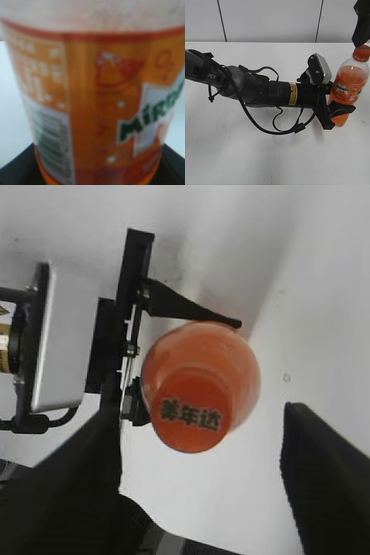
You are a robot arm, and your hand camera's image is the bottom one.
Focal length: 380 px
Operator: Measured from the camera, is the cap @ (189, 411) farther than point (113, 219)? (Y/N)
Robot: N.
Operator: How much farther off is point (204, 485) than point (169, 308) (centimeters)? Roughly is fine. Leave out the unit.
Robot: 14
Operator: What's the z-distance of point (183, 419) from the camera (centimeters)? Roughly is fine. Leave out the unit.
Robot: 12
